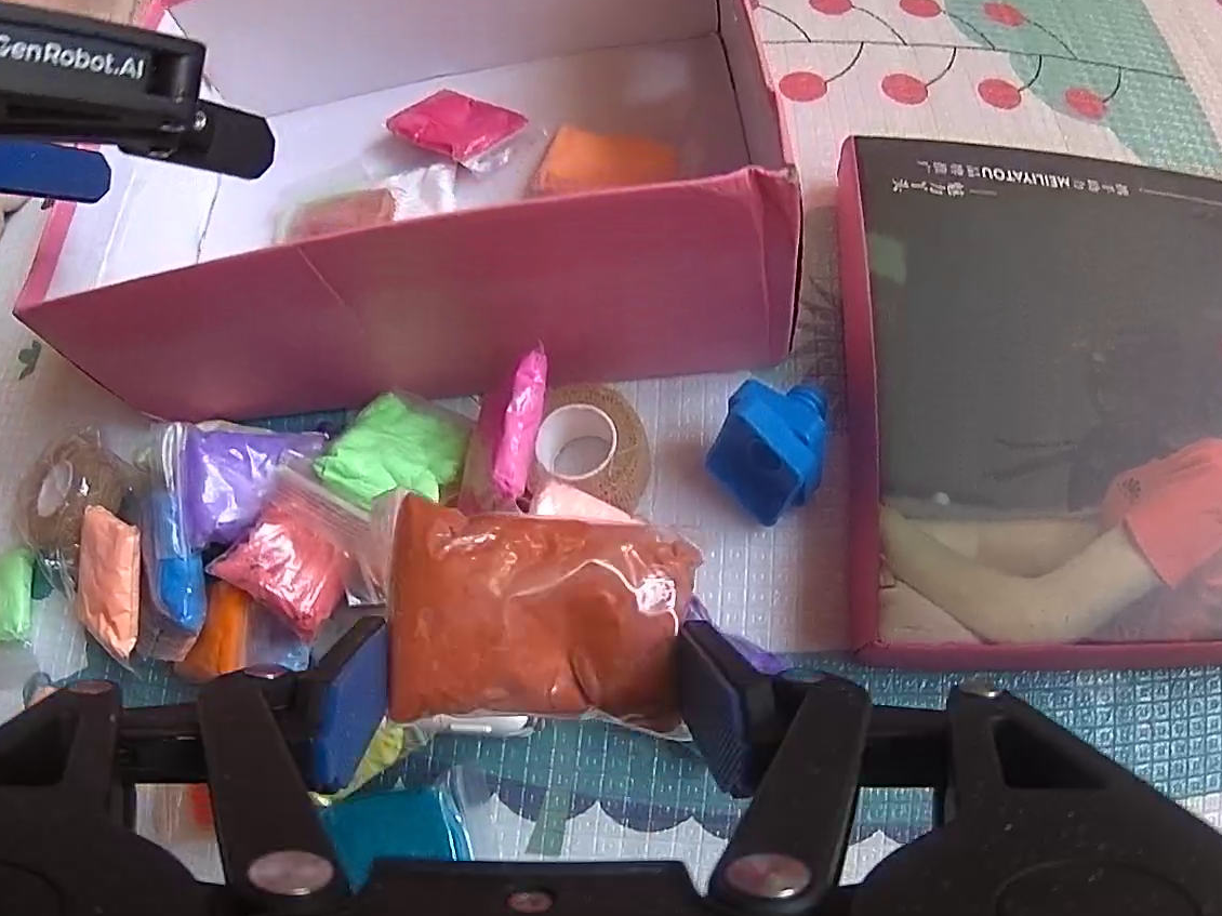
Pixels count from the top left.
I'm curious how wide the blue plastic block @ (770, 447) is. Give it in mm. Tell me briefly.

The blue plastic block @ (770, 447) is approximately 38 mm in width.

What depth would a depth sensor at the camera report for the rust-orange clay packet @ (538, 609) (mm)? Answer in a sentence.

Seen from the camera, the rust-orange clay packet @ (538, 609) lies at a depth of 130 mm.

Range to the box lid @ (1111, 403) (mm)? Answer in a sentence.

As far as I can tell, the box lid @ (1111, 403) is 227 mm from the camera.

